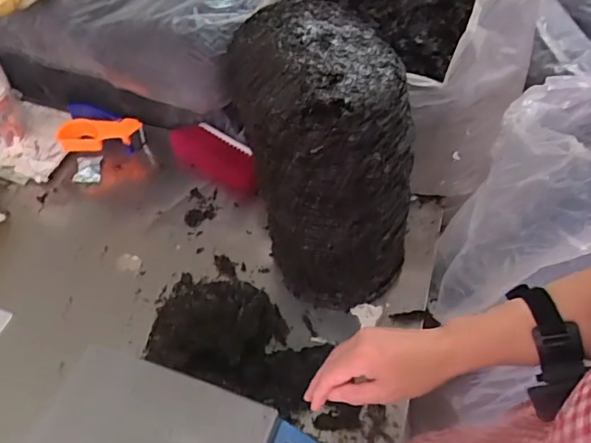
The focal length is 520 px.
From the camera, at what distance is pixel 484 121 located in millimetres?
823

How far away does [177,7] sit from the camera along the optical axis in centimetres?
79.7

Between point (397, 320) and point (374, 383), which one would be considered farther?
point (397, 320)

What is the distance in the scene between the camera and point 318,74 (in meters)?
0.54

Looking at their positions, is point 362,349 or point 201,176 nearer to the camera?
point 362,349

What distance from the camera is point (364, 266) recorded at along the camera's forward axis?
0.73 meters

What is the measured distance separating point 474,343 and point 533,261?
233 mm

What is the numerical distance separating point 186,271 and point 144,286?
7.0cm

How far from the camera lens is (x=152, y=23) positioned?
78.9cm

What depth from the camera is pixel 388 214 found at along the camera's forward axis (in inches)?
26.14

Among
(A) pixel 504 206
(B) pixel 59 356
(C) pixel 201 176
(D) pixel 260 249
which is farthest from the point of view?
(C) pixel 201 176

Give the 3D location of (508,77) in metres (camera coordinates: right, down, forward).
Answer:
(0.341, -0.230, 0.811)

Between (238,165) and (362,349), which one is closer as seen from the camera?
(362,349)

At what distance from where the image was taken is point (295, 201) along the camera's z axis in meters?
0.62

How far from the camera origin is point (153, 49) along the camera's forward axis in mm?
820

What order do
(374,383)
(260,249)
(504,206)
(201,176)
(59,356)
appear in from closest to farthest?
(374,383) < (504,206) < (59,356) < (260,249) < (201,176)

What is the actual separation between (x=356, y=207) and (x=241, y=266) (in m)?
0.31

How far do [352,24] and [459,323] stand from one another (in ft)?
1.17

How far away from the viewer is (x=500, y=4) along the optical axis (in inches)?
31.14

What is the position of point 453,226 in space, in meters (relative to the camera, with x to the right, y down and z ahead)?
(0.249, 0.007, 0.809)

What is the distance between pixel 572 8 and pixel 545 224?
0.84 m

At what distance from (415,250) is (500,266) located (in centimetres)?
23.6

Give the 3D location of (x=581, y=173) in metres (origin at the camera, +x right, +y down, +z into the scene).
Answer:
(0.320, -0.054, 0.570)
